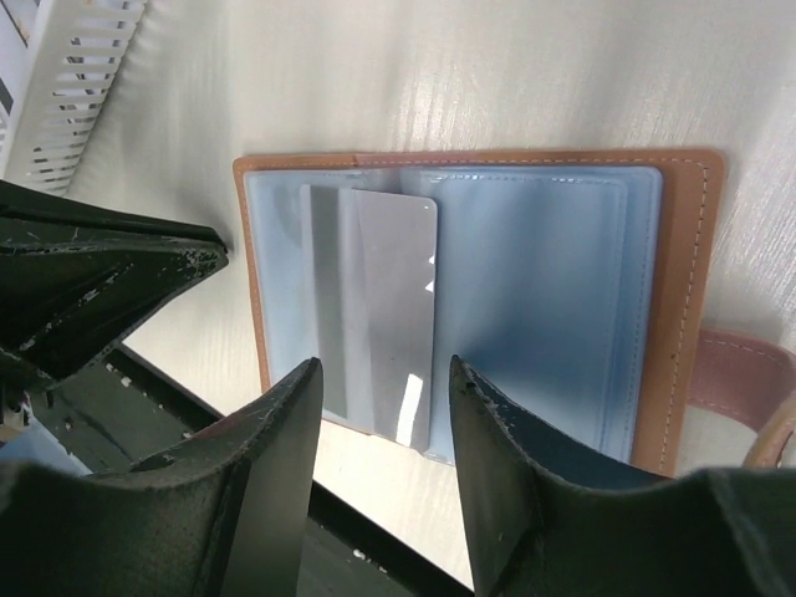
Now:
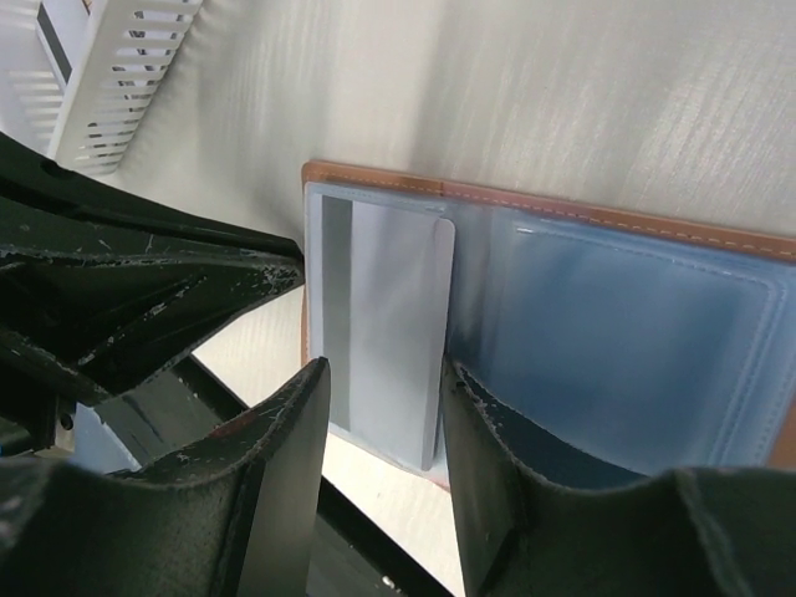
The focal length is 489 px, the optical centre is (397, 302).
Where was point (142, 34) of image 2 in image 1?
[80, 59]
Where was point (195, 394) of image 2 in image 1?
[160, 408]
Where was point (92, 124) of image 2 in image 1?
[37, 149]
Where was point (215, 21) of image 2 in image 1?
[150, 45]
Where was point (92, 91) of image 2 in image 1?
[36, 115]
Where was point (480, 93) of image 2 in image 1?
[377, 72]
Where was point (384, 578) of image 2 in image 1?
[355, 552]
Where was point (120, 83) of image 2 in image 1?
[61, 108]
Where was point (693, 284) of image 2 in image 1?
[563, 202]
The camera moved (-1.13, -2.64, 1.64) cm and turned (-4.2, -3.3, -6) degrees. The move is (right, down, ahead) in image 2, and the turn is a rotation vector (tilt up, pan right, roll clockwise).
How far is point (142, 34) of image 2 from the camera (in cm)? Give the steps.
Match in image 1: (80, 59)
Lens distortion: small
Without the rotation = (80, 59) rotated by (4.2, 3.3, 6) degrees = (135, -9)
Shift in y = -9 - 34 = -43 px
Pixels from centre = -9 - 302 = -311 px
Depth = (focal length * move down - pixels from centre * move ahead) / shift = (489 * (-2.64) - (-311) * 1.64) / (-43) = (-1290.96 - (-510.04)) / (-43) = -780.92 / (-43) = 18.2 cm
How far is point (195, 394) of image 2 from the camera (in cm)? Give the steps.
Match in image 1: (160, 408)
Lens distortion: small
Without the rotation = (160, 408) rotated by (4.2, 3.3, 6) degrees = (189, 346)
Shift in y = 346 - 394 = -48 px
Pixels from centre = 346 - 302 = 44 px
Depth = (focal length * move down - pixels from centre * move ahead) / shift = (489 * (-2.64) - 44 * 1.64) / (-48) = (-1290.96 - 72.16) / (-48) = -1363.12 / (-48) = 28.4 cm
